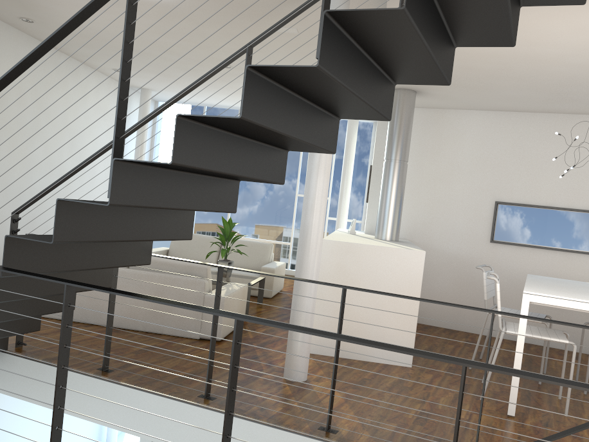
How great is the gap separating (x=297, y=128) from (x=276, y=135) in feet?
0.34

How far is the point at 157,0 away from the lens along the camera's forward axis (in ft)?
13.5

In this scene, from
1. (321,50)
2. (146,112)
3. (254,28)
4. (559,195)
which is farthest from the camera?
(146,112)

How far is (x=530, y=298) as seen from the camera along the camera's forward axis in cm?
320

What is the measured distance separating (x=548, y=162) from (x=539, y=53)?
2.01 meters

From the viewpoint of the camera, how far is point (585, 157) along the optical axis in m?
5.24

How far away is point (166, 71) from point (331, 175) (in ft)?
9.95

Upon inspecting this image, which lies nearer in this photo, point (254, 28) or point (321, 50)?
point (321, 50)

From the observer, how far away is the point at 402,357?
13.4 feet

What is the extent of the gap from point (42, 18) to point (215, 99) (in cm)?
325

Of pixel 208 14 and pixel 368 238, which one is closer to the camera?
pixel 208 14

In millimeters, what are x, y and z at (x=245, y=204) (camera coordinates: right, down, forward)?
(-741, -255, 8738)

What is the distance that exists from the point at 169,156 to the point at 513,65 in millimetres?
6015

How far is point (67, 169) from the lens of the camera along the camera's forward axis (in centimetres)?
655

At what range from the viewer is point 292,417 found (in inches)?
113

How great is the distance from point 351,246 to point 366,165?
4.55 meters

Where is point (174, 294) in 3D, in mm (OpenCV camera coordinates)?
(-886, 542, 4222)

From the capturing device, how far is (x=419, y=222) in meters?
5.84

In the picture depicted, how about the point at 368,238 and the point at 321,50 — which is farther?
the point at 368,238

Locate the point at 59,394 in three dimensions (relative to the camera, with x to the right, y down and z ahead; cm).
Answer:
(-84, 62, 205)

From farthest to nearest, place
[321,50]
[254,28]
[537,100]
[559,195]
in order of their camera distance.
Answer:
[559,195] → [537,100] → [254,28] → [321,50]

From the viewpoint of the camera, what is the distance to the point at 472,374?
4.07 meters

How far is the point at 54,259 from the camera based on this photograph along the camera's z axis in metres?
2.47
